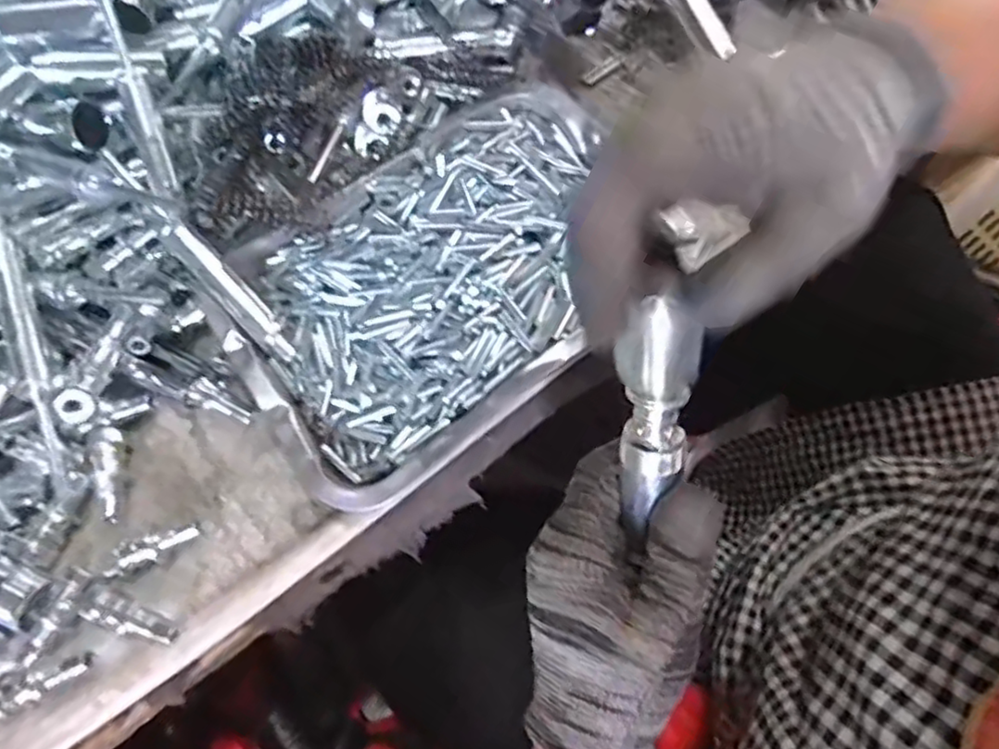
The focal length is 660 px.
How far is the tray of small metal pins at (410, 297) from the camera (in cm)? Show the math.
Opposite edges: (234, 360), (597, 137)
Physical size ≈ 25.0 cm
Apparent size = √((597 - 234)² + (360 - 137)²) = 426 px
Distance from the camera = focal length · physical size / apparent size = 660 · 25.0 / 426 = 38.7 cm
